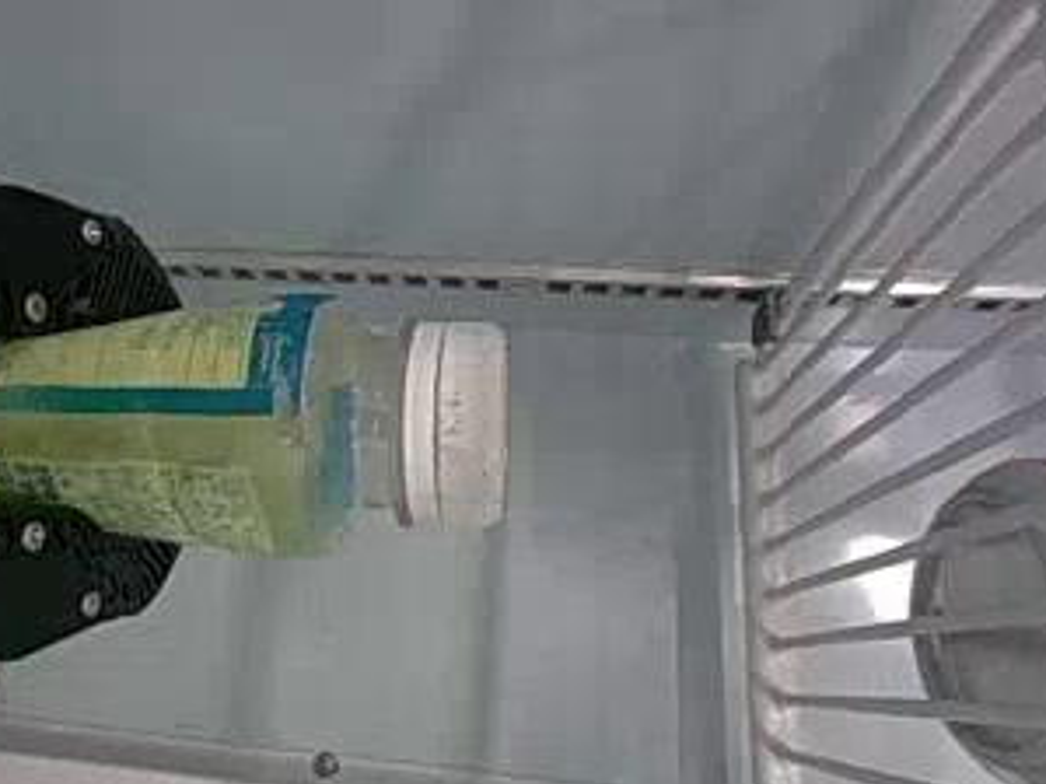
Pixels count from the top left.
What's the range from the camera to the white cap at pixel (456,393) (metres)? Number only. 0.138
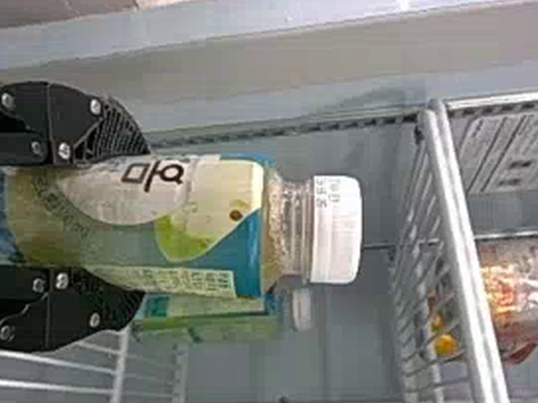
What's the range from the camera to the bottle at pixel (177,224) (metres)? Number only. 0.143
